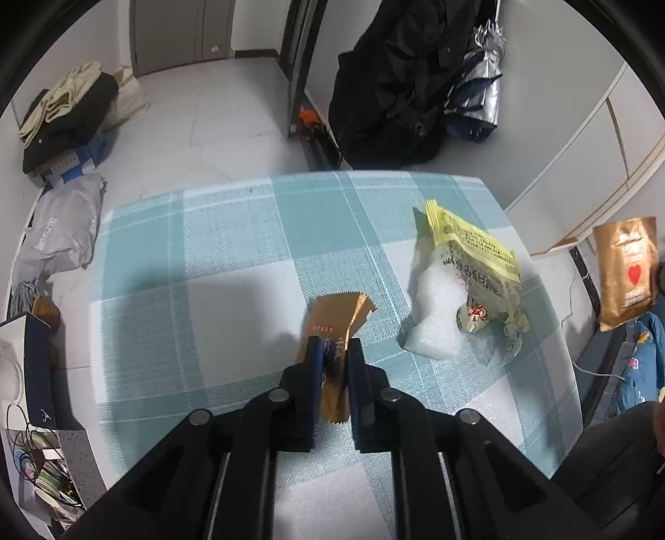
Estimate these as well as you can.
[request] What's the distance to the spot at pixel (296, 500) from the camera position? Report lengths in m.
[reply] 0.107 metres
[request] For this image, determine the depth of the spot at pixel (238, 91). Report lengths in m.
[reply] 1.034 metres
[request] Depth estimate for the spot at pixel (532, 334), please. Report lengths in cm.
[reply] 19.8 centimetres
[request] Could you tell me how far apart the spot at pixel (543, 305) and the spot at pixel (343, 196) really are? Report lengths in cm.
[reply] 25.2 centimetres
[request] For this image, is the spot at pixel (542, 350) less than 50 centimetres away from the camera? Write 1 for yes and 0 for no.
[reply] 1
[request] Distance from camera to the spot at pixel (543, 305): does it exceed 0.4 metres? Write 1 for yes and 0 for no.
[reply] 0
